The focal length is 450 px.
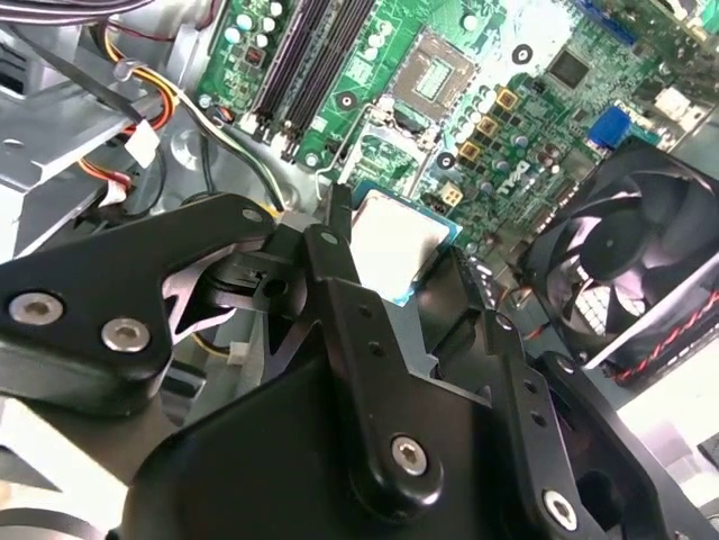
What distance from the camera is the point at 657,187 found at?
0.217 metres

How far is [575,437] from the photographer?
104 millimetres

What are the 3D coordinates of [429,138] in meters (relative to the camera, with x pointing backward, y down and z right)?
(-0.281, -0.081, 0.045)

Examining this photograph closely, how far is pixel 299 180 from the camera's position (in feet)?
1.005

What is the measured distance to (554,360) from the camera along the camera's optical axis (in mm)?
120

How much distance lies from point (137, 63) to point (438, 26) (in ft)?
0.547

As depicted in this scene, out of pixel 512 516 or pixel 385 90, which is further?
pixel 385 90

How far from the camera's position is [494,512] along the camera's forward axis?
0.229ft

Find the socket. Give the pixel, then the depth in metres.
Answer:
(434, 73), 0.259 metres

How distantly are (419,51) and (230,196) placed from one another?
19.2cm

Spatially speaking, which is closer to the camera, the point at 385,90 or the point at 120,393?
the point at 120,393

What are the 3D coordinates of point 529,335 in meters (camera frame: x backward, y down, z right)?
(-0.267, 0.041, 0.103)

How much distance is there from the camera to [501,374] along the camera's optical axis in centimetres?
9.5

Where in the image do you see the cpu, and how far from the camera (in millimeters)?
(387, 236), 149 millimeters

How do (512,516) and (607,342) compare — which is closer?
(512,516)

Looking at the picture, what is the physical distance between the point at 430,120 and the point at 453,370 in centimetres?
19.6

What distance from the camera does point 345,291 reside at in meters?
0.090

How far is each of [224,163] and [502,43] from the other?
0.622ft

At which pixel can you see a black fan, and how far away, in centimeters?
(639,269), 20.0 centimeters

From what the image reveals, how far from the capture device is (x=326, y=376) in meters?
0.077
